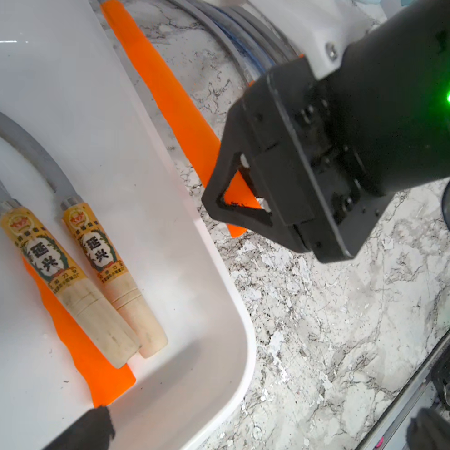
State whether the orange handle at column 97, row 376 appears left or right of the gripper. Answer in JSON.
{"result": "left"}

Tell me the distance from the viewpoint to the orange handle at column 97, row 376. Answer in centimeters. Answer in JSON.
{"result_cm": 22.7}

